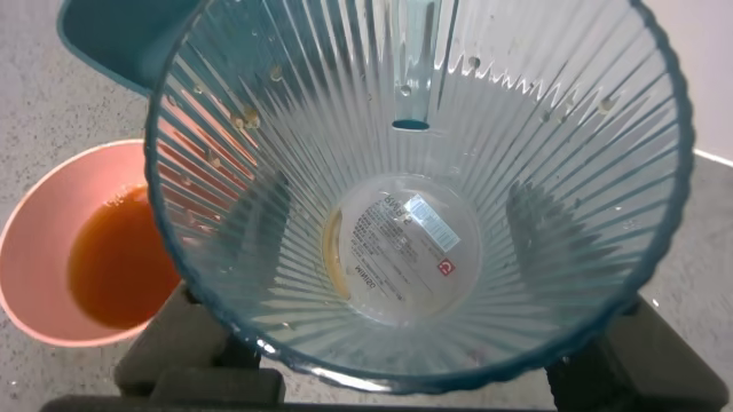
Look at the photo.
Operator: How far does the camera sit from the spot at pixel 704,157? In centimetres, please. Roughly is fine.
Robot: 37 centimetres
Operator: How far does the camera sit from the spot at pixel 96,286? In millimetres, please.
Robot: 285 millimetres
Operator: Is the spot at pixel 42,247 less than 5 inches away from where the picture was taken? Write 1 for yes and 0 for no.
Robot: 0
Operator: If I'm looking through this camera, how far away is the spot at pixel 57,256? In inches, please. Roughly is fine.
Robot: 11 inches
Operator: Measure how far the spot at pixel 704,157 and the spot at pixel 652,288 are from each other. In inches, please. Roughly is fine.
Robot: 7 inches
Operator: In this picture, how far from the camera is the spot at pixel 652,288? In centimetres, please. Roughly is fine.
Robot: 31 centimetres
